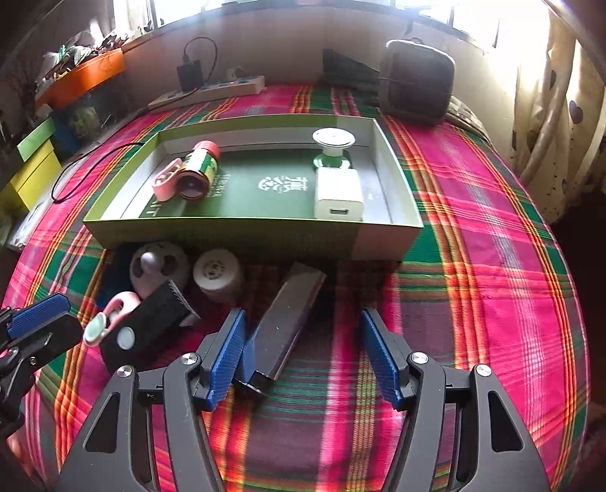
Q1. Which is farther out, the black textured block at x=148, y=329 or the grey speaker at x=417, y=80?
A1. The grey speaker

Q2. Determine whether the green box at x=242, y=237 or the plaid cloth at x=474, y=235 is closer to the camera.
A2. The green box

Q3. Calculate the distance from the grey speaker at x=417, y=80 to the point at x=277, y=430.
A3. About 41.2 cm

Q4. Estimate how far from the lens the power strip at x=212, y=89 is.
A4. About 34.6 cm

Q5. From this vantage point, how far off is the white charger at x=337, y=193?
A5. About 15.1 cm

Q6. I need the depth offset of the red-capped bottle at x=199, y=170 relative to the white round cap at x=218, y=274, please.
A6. About 3.7 cm

